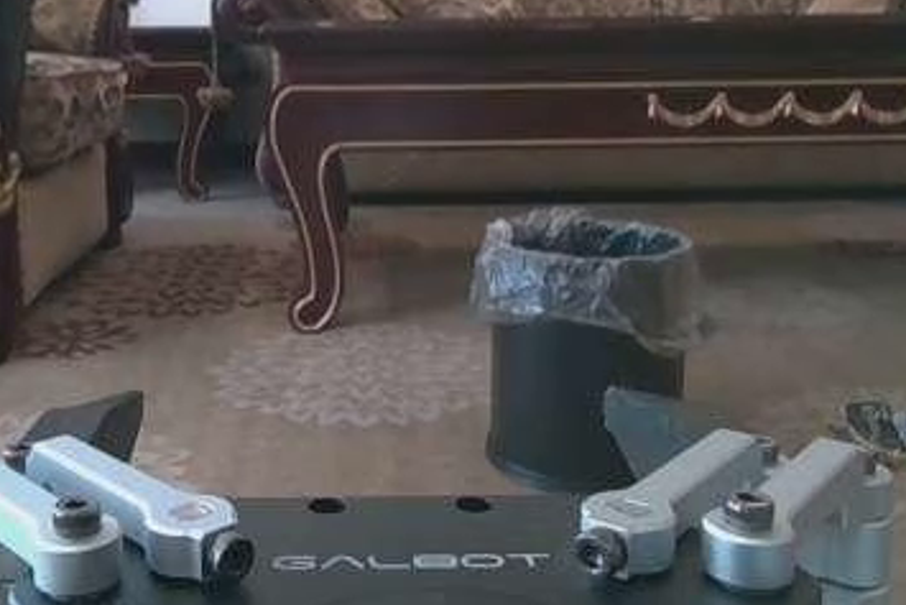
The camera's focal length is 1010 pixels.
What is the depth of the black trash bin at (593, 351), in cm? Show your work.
Real size: about 20.5 cm
Edge pixels: (493, 351), (685, 351)
Apparent size = 685 - 493 = 192 px
Distance = focal length * real size / apparent size = 1010 * 20.5 / 192 = 107.8 cm
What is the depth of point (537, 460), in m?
1.126
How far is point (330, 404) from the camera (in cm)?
138.2
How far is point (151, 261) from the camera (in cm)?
223.1
